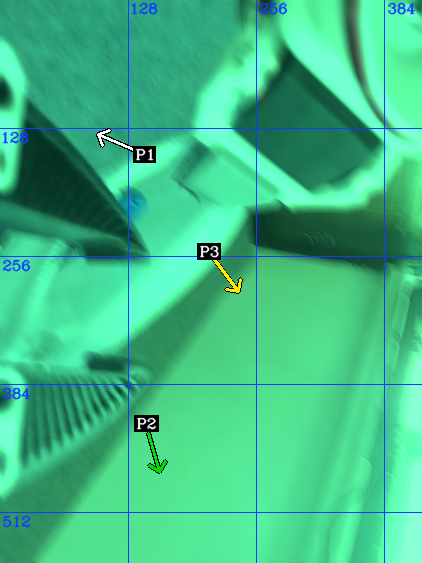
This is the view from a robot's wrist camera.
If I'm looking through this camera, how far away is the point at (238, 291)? 777 millimeters.
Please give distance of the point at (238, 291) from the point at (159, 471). 360 millimeters.
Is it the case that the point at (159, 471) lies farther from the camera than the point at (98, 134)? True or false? True.
